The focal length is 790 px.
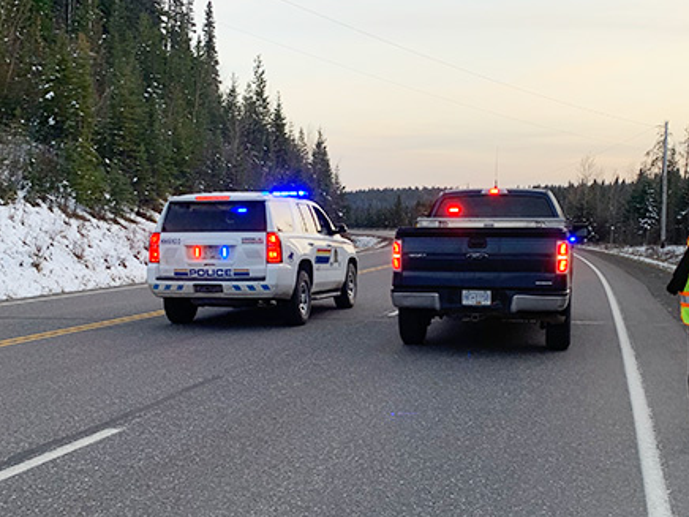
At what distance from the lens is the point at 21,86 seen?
128 ft

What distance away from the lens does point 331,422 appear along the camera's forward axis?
249 inches

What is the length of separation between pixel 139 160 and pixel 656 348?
37348 millimetres

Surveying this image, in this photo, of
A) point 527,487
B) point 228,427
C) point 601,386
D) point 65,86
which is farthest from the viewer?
point 65,86

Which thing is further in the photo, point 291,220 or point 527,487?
point 291,220

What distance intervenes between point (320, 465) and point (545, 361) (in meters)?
4.90

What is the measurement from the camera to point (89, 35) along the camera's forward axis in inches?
2458

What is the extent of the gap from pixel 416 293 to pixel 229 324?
3.85 meters

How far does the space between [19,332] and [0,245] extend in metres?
11.4

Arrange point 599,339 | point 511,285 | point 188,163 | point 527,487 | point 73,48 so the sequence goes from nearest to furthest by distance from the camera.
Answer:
point 527,487, point 511,285, point 599,339, point 73,48, point 188,163

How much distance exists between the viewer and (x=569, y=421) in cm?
648

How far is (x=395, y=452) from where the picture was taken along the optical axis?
552 cm

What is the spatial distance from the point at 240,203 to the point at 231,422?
619 cm

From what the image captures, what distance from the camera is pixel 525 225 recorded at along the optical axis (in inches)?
429

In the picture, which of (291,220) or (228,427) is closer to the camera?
(228,427)

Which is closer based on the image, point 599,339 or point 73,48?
point 599,339

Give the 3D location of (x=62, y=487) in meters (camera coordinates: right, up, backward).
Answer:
(-1.68, -1.37, -4.74)

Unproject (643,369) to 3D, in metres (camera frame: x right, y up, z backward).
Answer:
(3.41, -1.26, -8.90)

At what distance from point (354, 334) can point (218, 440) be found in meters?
5.78

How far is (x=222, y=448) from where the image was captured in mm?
5587

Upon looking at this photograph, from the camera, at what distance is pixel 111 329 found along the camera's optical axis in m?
11.5

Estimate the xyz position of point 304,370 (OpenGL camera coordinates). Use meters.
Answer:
(-0.43, -1.21, -8.53)

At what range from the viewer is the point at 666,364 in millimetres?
9247
